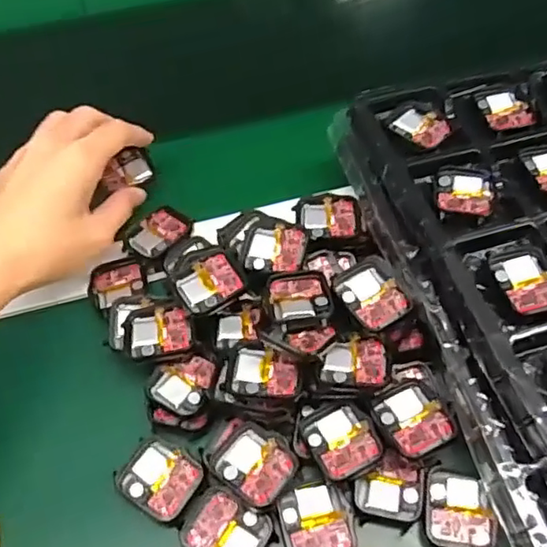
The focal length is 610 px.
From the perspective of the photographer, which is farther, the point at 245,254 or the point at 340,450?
the point at 245,254

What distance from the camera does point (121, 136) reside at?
0.412m

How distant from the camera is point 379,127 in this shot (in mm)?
404

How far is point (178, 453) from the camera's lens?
349mm

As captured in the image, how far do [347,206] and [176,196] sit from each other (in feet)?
0.542

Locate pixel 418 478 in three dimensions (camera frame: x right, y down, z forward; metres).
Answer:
(0.080, 0.112, 0.336)

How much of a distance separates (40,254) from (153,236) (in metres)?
0.083

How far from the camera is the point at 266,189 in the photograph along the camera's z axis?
0.513 metres

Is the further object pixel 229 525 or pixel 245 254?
pixel 245 254

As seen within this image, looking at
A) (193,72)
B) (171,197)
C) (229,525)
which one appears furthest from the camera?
(193,72)

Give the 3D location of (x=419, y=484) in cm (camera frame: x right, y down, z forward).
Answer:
(8.0, 11.5, 33.4)

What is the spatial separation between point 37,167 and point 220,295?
133 millimetres

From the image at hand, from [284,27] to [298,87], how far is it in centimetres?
6.2

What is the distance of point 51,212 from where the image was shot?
365 millimetres

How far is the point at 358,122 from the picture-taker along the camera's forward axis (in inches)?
16.39

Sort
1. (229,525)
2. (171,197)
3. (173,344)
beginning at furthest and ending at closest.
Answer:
(171,197) → (173,344) → (229,525)

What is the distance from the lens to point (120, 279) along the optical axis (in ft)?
1.350

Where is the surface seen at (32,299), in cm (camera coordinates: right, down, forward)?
(-17.0, 1.8, 43.0)

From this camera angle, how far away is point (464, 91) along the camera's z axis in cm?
44.7

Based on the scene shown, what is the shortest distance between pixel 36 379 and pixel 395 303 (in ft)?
0.881

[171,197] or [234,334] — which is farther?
[171,197]

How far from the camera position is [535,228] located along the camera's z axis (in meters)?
0.356

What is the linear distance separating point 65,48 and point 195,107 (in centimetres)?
14.1
